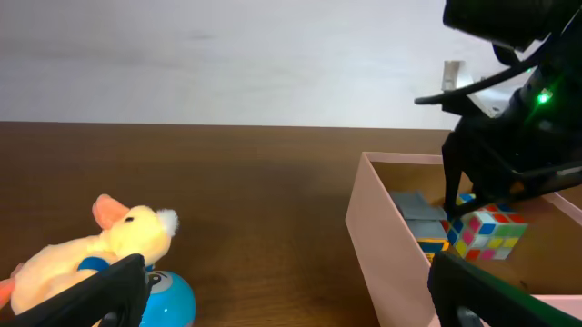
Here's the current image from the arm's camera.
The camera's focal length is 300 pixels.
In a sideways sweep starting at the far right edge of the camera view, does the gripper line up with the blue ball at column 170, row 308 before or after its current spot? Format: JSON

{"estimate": "after"}

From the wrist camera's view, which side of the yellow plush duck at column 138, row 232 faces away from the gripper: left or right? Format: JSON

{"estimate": "left"}

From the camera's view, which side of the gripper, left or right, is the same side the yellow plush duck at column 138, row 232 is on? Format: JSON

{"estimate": "left"}

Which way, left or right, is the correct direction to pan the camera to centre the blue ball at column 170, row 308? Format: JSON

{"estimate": "left"}

